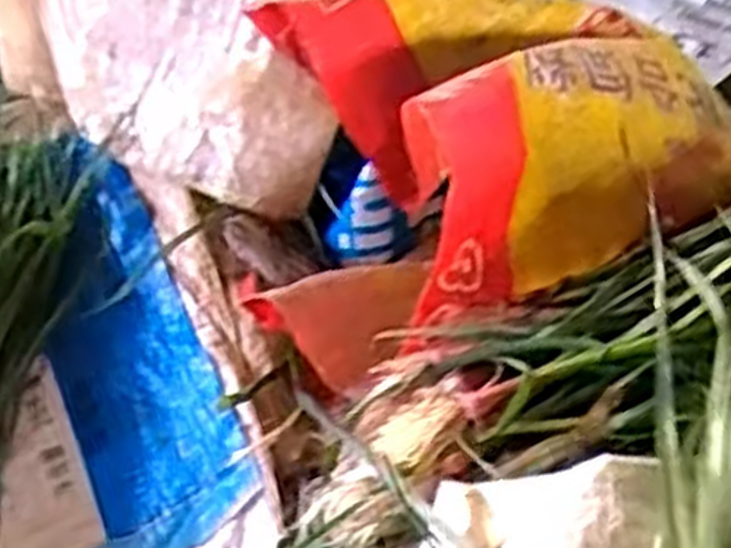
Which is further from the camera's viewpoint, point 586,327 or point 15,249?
point 15,249

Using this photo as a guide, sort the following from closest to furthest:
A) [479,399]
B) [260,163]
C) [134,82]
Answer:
[479,399] → [260,163] → [134,82]

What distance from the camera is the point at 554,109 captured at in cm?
82.7

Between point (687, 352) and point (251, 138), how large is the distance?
0.423 meters

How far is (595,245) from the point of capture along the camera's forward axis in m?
0.834

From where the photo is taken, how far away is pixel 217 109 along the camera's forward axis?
0.940 metres

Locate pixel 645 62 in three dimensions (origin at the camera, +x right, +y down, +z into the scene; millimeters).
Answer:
(240, -181, 906)

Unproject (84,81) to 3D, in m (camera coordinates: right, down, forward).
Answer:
(-0.264, -0.182, 1.033)

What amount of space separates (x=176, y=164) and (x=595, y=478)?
525mm

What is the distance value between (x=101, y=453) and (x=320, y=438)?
212mm

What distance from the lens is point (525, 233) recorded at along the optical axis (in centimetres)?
81.5

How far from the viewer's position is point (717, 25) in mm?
1131

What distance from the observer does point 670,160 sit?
2.851 ft

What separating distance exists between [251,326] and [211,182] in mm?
146

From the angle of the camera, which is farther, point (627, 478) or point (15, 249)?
point (15, 249)

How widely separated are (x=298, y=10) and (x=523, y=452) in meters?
0.428

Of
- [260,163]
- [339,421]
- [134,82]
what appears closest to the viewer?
[339,421]

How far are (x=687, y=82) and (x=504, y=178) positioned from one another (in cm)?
26.3

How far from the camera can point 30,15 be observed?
1121 mm

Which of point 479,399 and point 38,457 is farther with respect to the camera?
point 38,457

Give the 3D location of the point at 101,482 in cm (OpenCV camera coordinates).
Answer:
(-20.6, 16.4, 86.4)

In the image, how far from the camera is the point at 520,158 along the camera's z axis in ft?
2.583

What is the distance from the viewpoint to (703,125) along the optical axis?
0.915 m
